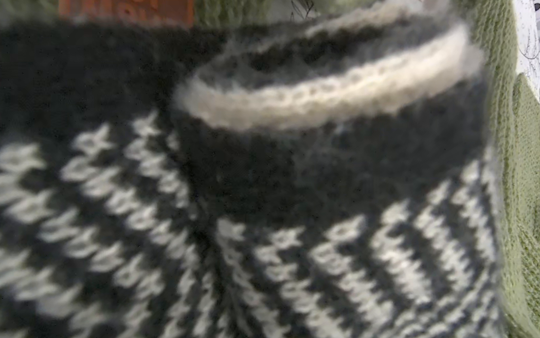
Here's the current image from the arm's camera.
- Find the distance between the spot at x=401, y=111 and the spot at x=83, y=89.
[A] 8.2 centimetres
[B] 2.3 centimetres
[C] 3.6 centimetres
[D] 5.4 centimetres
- D
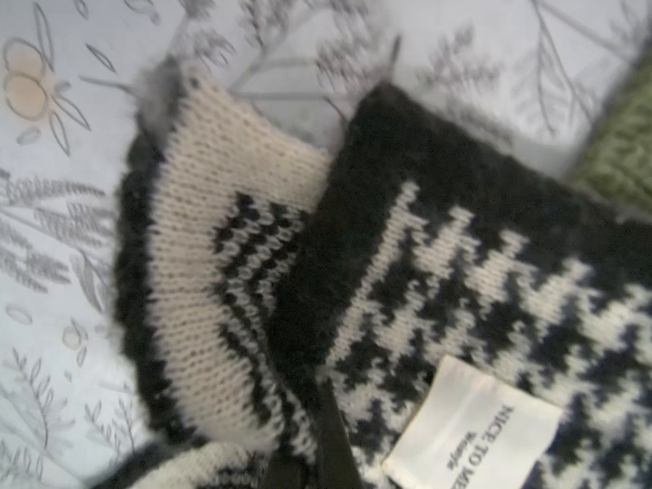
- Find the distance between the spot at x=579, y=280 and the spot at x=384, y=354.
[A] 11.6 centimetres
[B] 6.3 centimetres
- B
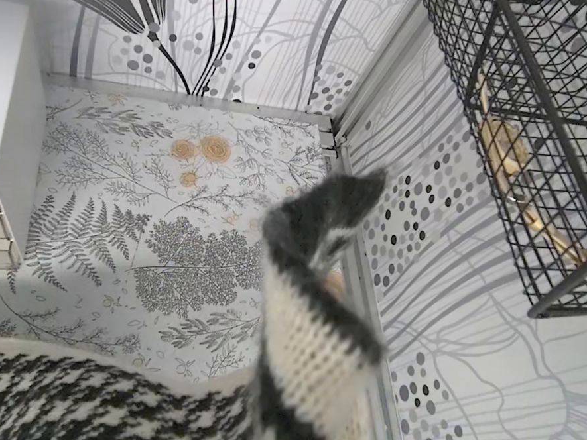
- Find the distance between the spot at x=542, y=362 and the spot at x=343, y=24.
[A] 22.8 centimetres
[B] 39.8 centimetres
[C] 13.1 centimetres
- B
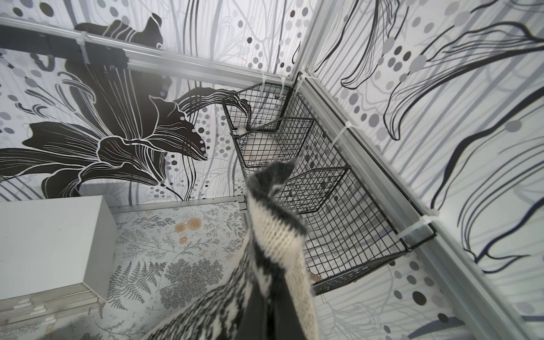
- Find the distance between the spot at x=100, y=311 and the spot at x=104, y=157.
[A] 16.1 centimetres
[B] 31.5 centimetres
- B
